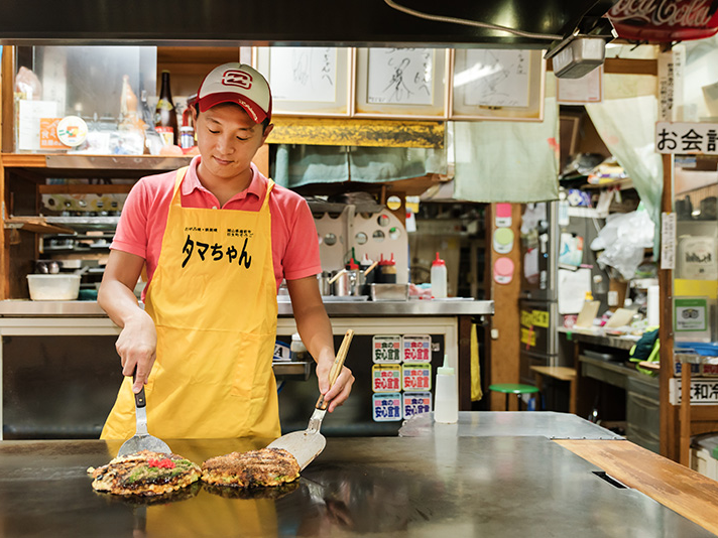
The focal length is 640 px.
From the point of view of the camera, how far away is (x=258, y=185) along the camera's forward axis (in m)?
1.86

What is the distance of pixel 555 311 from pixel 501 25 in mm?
5321

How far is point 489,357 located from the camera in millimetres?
6824

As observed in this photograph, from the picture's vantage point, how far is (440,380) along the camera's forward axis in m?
2.04

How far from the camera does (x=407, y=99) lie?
12.2ft

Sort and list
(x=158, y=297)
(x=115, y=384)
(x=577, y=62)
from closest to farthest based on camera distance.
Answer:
(x=577, y=62) < (x=158, y=297) < (x=115, y=384)

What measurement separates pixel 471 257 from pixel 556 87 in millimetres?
5067

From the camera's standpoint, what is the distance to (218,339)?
5.72ft

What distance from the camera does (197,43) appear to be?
154cm

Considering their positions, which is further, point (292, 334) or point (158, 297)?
point (292, 334)

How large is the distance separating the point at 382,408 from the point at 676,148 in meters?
2.29

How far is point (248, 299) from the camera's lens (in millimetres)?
1790

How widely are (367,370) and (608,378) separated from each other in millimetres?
2827

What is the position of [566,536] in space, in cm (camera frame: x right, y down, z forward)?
(31, 40, 95)

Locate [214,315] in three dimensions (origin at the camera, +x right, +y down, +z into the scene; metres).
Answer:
(-0.40, 0.13, 1.75)

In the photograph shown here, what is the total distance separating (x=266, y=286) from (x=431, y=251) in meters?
7.66

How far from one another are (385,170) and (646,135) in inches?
73.9

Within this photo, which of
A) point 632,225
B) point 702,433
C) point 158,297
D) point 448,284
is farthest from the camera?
point 448,284

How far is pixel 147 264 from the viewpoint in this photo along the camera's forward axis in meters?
1.79

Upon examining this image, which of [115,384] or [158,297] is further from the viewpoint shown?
[115,384]

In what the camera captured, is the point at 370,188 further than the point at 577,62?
Yes

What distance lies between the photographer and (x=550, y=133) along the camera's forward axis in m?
4.32

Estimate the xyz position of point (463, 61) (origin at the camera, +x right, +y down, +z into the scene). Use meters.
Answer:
(0.64, -1.27, 3.90)
